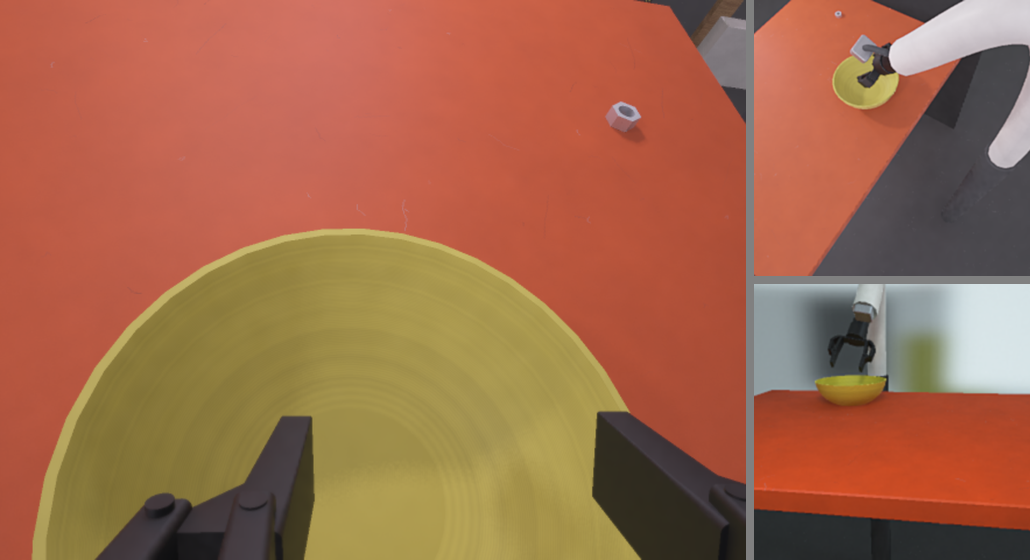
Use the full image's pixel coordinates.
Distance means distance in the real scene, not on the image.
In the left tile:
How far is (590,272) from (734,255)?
0.11 meters

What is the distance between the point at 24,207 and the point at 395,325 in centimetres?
19.5

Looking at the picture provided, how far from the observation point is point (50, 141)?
10.83 inches

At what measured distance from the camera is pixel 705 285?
297mm

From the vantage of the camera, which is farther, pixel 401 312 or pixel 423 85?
pixel 423 85

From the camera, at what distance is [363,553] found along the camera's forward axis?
186 millimetres

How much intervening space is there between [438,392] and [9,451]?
0.17 metres

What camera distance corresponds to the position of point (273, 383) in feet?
0.69

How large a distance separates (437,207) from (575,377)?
13.9 cm

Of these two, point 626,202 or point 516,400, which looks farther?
point 626,202

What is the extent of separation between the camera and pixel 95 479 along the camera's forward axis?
0.15 m

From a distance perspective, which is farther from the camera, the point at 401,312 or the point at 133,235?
the point at 133,235

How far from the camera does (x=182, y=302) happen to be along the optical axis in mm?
174

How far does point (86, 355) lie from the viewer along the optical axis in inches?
8.41

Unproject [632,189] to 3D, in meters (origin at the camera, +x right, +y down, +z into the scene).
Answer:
(0.175, -0.061, 0.335)

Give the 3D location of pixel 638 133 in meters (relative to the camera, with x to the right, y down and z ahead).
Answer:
(0.198, -0.109, 0.372)

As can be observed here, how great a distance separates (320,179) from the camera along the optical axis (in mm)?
293
